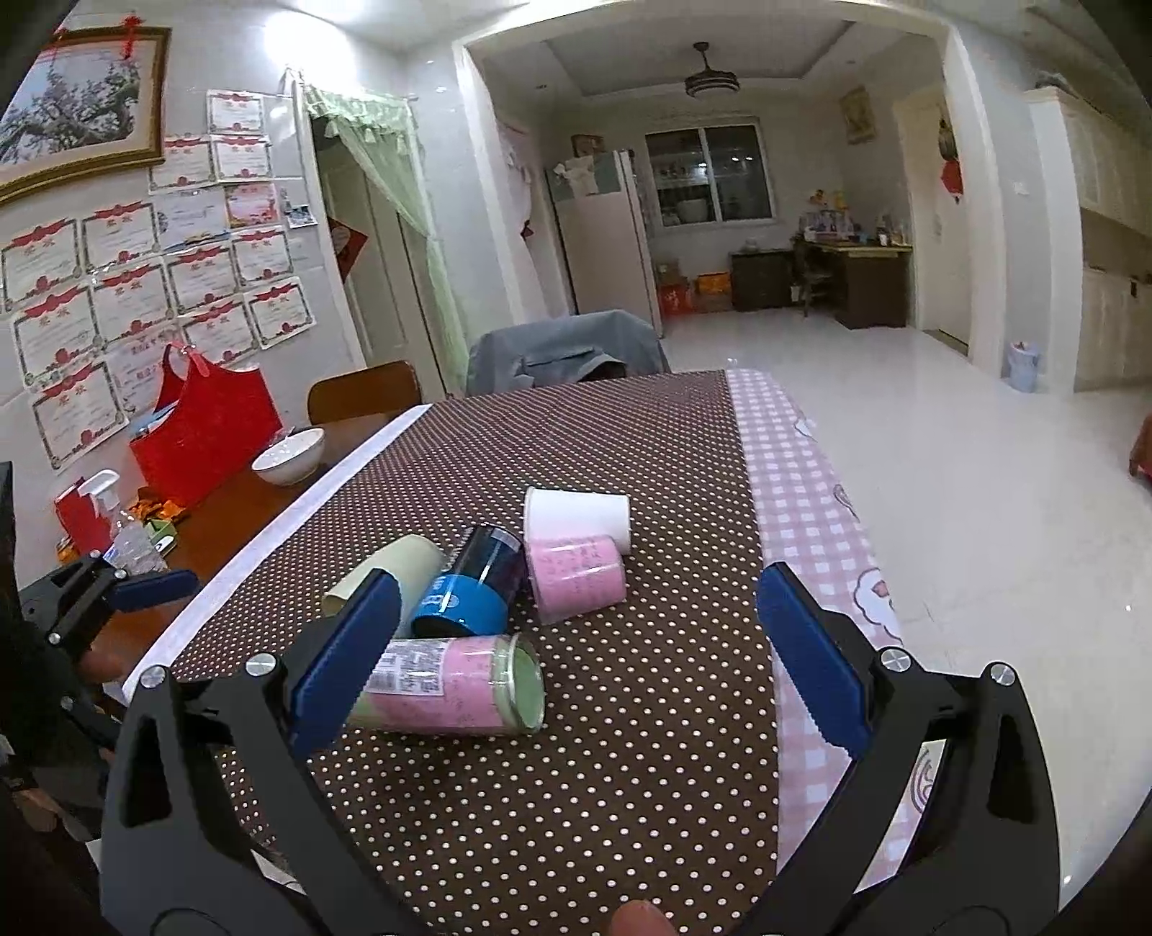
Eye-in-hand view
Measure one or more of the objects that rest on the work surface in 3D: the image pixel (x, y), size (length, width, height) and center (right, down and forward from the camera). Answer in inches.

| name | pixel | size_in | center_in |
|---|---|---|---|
| pink cup | [574, 577] | [2.6, 1.4, 2.3] | [0.1, 3.5, 12.7] |

